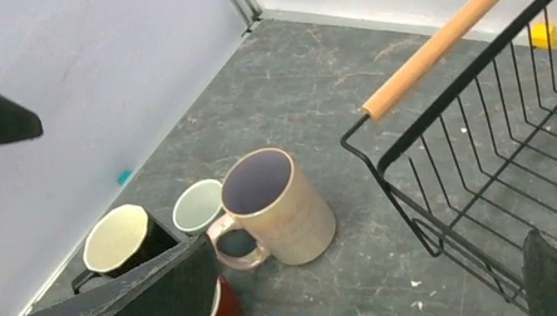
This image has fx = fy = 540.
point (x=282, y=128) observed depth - 30.9 in
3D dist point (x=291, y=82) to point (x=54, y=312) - 29.9 in
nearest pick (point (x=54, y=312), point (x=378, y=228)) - Point (x=54, y=312)
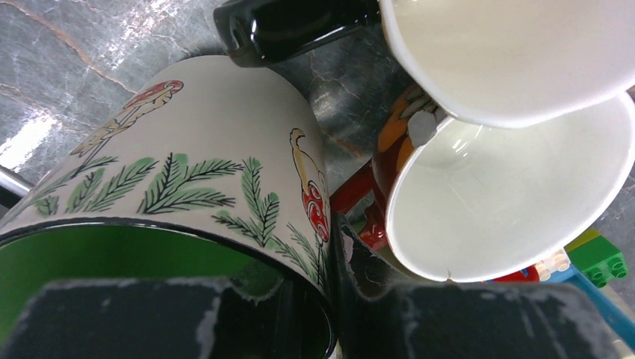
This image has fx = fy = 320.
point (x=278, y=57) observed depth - 3.2 in
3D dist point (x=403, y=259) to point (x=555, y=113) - 3.5 in
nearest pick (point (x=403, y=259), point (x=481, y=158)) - Point (x=403, y=259)
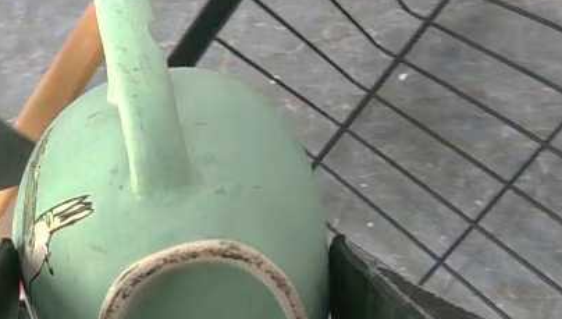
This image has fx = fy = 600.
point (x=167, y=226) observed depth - 4.2 in
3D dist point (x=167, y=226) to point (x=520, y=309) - 10.7 in
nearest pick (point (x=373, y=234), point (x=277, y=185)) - Point (x=277, y=185)
